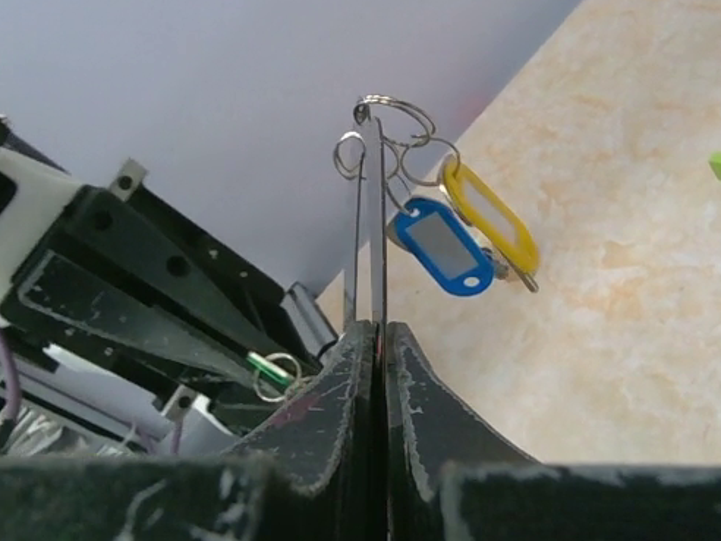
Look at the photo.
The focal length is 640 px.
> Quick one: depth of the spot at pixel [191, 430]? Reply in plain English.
The range from the camera to the spot at pixel [191, 430] is 32.9 in.
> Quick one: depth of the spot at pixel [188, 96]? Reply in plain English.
The range from the camera to the spot at pixel [188, 96] is 28.3 in.
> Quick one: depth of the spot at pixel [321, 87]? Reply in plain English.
The range from the camera to the spot at pixel [321, 87] is 30.1 in.
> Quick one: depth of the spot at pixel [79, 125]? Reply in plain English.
The range from the camera to the spot at pixel [79, 125] is 27.2 in.
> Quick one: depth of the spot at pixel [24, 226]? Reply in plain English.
The range from the camera to the spot at pixel [24, 226] is 9.7 in.
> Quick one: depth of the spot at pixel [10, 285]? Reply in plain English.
The range from the camera to the spot at pixel [10, 285] is 9.6 in.
